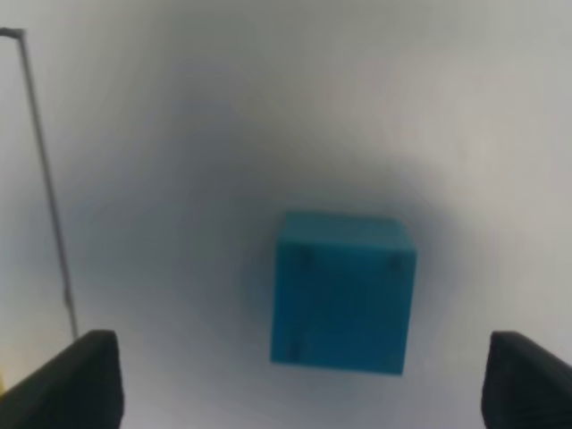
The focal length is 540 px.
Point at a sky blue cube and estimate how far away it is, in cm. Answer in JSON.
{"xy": [346, 267], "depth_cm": 16.0}
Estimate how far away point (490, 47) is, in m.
0.166
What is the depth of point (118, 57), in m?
0.175
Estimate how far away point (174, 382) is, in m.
0.216
